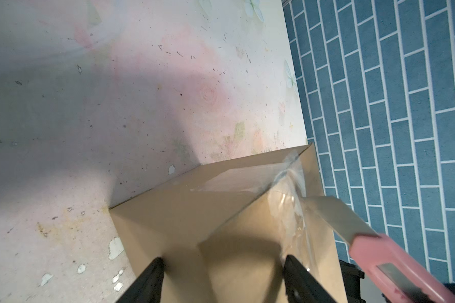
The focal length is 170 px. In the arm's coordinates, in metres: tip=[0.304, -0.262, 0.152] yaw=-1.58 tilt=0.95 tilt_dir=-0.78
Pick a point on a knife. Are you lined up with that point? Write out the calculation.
Knife: pixel (387, 261)
Going straight down, the gripper lands at: (220, 264)
Gap right in the image ≈ 0.063 m
Gap up in the image ≈ 0.002 m
Image right, in the arm's axes = (cos(yaw), sin(yaw)) = (cos(-1.58), sin(-1.58)) = (-0.009, -1.000)
Image up, in the arm's axes = (-sin(yaw), cos(yaw)) = (1.000, -0.009)
Move = gap right × image right + gap up × image up = 0.063 × (-0.009, -1.000) + 0.002 × (1.000, -0.009) = (0.001, -0.063) m
Target = tip + move = (0.304, -0.262) + (0.001, -0.063) = (0.305, -0.325) m
Distance to move = √(0.001² + (-0.063)²) = 0.063 m
Lined up (within 0.02 m)? 0.063 ≥ 0.02, so no
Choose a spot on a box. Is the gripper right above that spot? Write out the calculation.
Box: pixel (222, 221)
Going straight down, the gripper lands at: (220, 264)
Gap right in the image ≈ -0.013 m
Gap up in the image ≈ 0.024 m
Image right, in the arm's axes = (cos(yaw), sin(yaw)) = (cos(-1.58), sin(-1.58)) = (-0.009, -1.000)
Image up, in the arm's axes = (-sin(yaw), cos(yaw)) = (1.000, -0.009)
Move = gap right × image right + gap up × image up = -0.013 × (-0.009, -1.000) + 0.024 × (1.000, -0.009) = (0.024, 0.013) m
Target = tip + move = (0.304, -0.262) + (0.024, 0.013) = (0.328, -0.249) m
Distance to move = √(0.024² + 0.013²) = 0.027 m
Lined up (within 0.02 m)? 0.027 ≥ 0.02, so no
